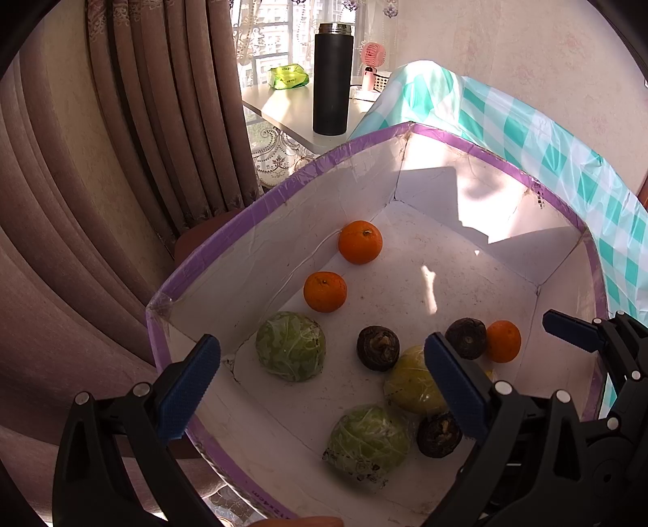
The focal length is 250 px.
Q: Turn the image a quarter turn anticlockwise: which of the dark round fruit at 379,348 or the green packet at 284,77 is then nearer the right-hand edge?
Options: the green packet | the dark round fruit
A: the dark round fruit
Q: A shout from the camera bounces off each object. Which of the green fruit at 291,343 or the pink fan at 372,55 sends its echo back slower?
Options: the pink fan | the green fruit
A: the pink fan
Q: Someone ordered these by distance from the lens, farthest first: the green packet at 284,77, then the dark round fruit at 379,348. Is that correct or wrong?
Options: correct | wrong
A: correct
